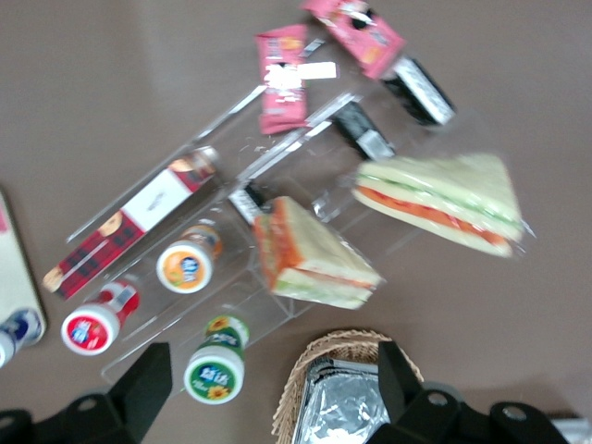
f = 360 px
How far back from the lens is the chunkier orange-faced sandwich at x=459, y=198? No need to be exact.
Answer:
30 cm
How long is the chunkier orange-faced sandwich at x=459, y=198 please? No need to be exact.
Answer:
14 cm
